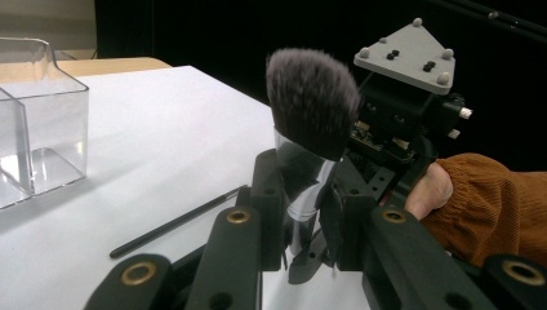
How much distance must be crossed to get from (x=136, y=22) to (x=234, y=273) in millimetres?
1470

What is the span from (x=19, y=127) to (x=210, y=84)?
38.4 centimetres

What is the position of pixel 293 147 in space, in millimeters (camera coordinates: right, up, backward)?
(5, 2, -76)

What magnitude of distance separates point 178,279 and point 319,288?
20.1 cm

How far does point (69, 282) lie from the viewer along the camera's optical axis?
174mm

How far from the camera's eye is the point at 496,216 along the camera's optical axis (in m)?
0.238

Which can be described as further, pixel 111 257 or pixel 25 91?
pixel 25 91

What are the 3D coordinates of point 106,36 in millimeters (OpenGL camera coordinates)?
(-724, 512, -1200)

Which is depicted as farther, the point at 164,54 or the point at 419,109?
the point at 164,54

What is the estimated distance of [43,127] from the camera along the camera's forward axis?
191 mm

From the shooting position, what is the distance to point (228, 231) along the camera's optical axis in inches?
2.61

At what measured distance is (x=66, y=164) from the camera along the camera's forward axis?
222mm

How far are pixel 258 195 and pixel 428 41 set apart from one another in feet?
0.540

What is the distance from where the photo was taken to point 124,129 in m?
0.327

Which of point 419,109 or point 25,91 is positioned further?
point 25,91

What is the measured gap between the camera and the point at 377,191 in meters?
0.169

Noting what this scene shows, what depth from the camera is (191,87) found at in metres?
0.499

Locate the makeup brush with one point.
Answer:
[312, 110]
